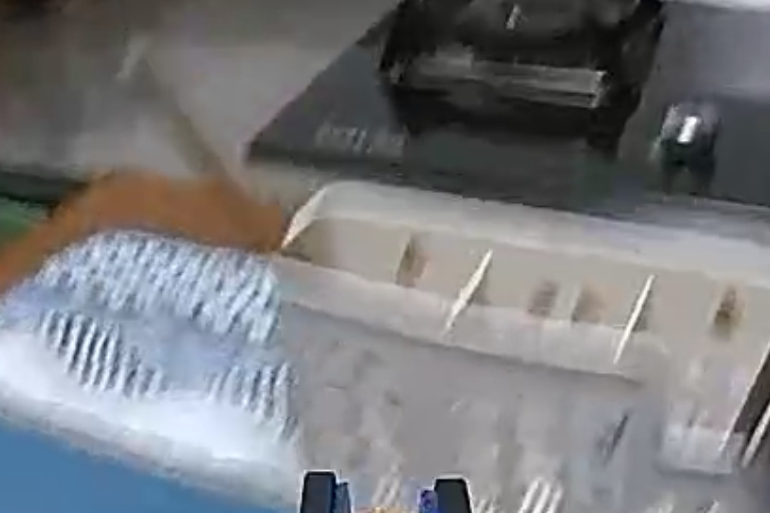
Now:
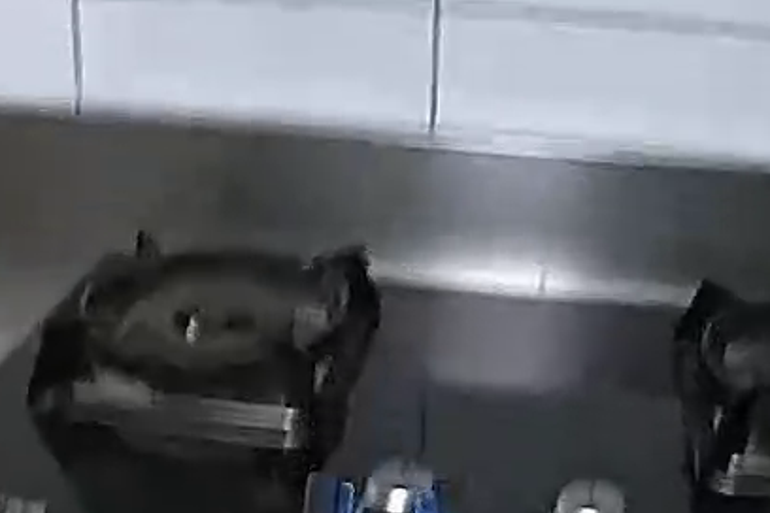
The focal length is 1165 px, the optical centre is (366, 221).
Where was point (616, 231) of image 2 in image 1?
out of view
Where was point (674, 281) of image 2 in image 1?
out of view
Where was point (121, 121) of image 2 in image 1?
out of view
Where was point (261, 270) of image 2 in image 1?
out of view
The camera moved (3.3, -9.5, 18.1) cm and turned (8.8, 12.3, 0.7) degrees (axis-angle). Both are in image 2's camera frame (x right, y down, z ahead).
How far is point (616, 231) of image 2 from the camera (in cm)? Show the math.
In image 1: out of view, so can't triangulate
Estimated depth ≈ 94.9 cm
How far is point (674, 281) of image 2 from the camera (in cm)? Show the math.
In image 1: out of view, so can't triangulate
Estimated depth ≈ 95.3 cm
